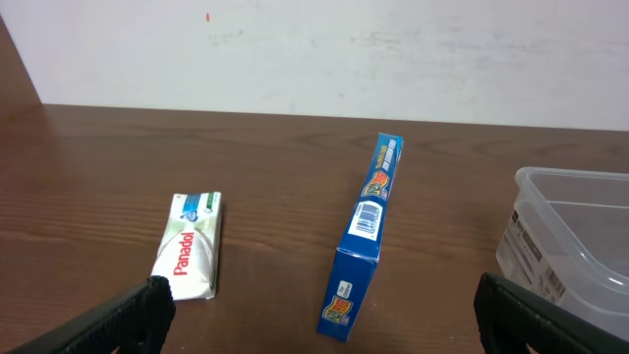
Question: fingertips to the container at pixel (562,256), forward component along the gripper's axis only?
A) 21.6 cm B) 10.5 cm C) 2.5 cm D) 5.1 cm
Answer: B) 10.5 cm

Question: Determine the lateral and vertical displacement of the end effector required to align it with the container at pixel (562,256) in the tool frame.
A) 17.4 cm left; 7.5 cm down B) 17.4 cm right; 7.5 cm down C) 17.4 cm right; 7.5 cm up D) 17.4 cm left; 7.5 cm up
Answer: B) 17.4 cm right; 7.5 cm down

